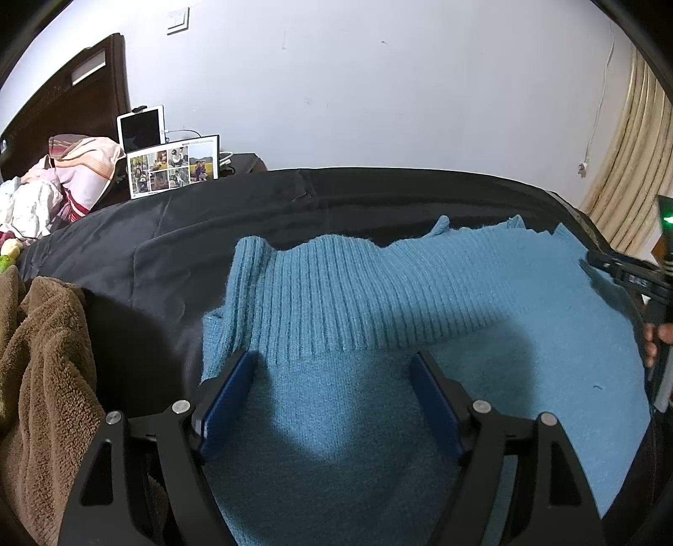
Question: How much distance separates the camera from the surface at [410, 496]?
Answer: Looks like 7.6 centimetres.

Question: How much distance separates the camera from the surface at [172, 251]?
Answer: Looks like 17.2 centimetres.

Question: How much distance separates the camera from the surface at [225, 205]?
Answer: Looks like 21.8 centimetres.

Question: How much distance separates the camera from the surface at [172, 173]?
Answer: Looks like 52.2 centimetres.

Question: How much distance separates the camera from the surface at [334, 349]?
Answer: Looks like 11.3 centimetres.

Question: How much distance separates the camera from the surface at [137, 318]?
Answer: Looks like 13.3 centimetres.

